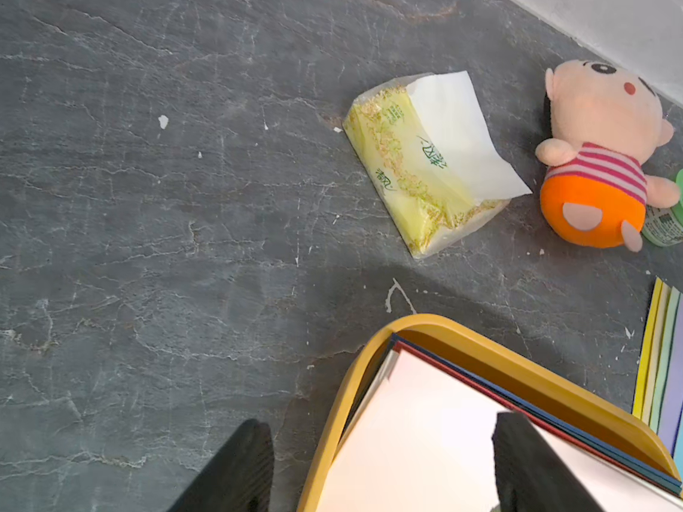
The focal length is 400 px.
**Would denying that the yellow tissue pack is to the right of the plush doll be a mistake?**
no

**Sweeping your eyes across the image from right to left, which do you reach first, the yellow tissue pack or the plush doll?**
the plush doll

